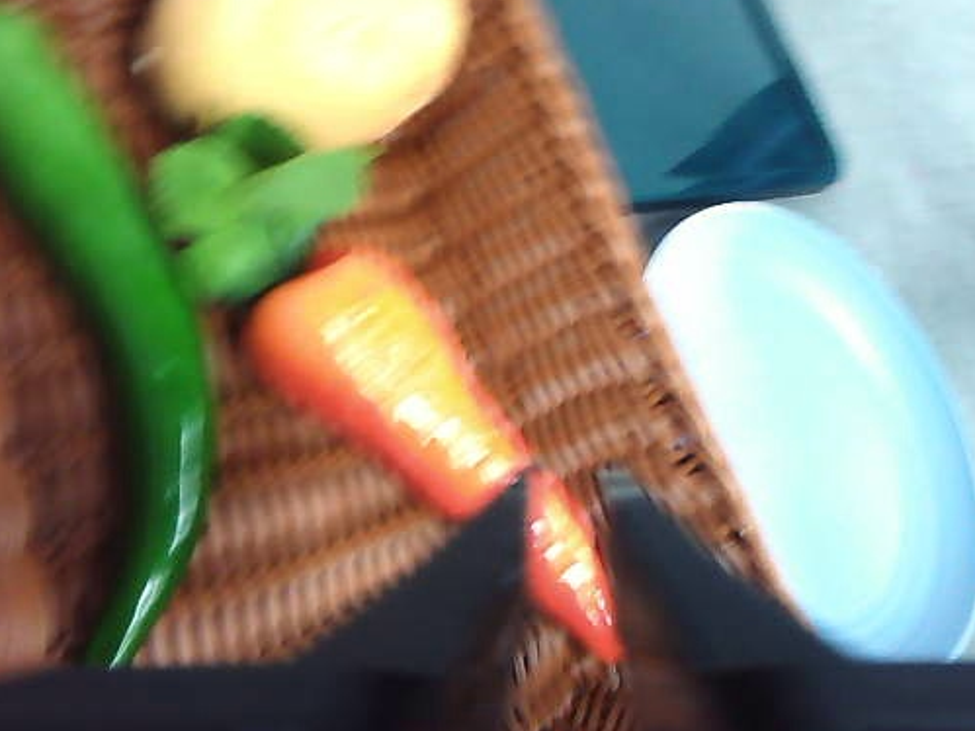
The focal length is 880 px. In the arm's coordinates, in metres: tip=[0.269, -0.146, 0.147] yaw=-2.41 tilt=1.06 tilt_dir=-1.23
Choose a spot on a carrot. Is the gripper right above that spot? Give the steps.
Carrot: pixel (389, 372)
Spot straight below the gripper: (264, 695)
Gap right in the image ≈ 0.005 m
Gap up in the image ≈ 0.071 m
Image right, in the arm's axes = (cos(yaw), sin(yaw)) = (cos(-2.41), sin(-2.41)) = (-0.744, -0.668)
Image up, in the arm's axes = (-sin(yaw), cos(yaw)) = (0.668, -0.744)
Move = gap right * image right + gap up * image up = 0.005 * (-0.744, -0.668) + 0.071 * (0.668, -0.744) = (0.044, -0.056) m
New position = tip + move = (0.269, -0.146) + (0.044, -0.056) = (0.313, -0.202) m
Distance to move = sqrt(0.044^2 + (-0.056)^2) = 0.071 m
Lined up (within 0.02 m)? 0.071 >= 0.02, so no
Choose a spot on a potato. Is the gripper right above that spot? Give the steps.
Potato: pixel (305, 18)
Spot straight below the gripper: (264, 695)
Gap right in the image ≈ -0.040 m (as if seen from straight overhead; perspective puts the point's pixel right of the landing spot)
Gap up in the image ≈ 0.145 m
Image right, in the arm's axes = (cos(yaw), sin(yaw)) = (cos(-2.41), sin(-2.41)) = (-0.744, -0.668)
Image up, in the arm's axes = (-sin(yaw), cos(yaw)) = (0.668, -0.744)
Move = gap right * image right + gap up * image up = -0.040 * (-0.744, -0.668) + 0.145 * (0.668, -0.744) = (0.127, -0.081) m
New position = tip + move = (0.269, -0.146) + (0.127, -0.081) = (0.396, -0.227) m
Distance to move = sqrt(0.127^2 + (-0.081)^2) = 0.151 m
Lined up (within 0.02 m)? 0.151 >= 0.02, so no
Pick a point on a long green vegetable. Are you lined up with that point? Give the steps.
Long green vegetable: pixel (88, 235)
Spot straight below the gripper: (264, 695)
Gap right in the image ≈ -0.070 m
Gap up in the image ≈ 0.085 m
Image right, in the arm's axes = (cos(yaw), sin(yaw)) = (cos(-2.41), sin(-2.41)) = (-0.744, -0.668)
Image up, in the arm's axes = (-sin(yaw), cos(yaw)) = (0.668, -0.744)
Move = gap right * image right + gap up * image up = -0.070 * (-0.744, -0.668) + 0.085 * (0.668, -0.744) = (0.109, -0.016) m
New position = tip + move = (0.269, -0.146) + (0.109, -0.016) = (0.378, -0.162) m
Distance to move = sqrt(0.109^2 + (-0.016)^2) = 0.110 m
Lined up (within 0.02 m)? 0.110 >= 0.02, so no
